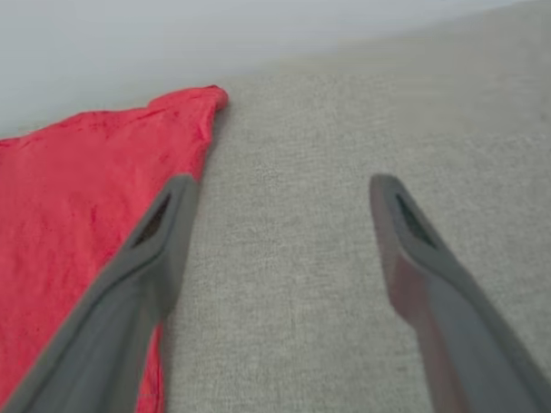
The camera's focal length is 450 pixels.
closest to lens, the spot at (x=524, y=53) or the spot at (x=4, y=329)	spot at (x=4, y=329)
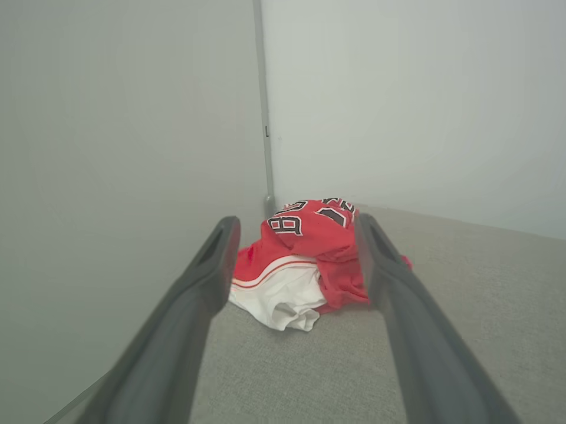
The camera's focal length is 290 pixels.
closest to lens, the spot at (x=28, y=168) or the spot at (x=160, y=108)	spot at (x=28, y=168)
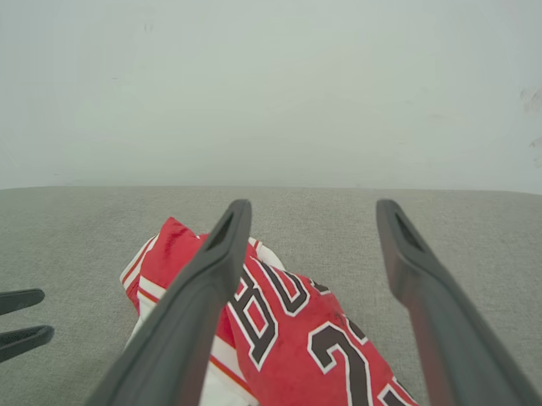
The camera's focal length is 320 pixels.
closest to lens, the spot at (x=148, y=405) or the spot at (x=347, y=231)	spot at (x=148, y=405)
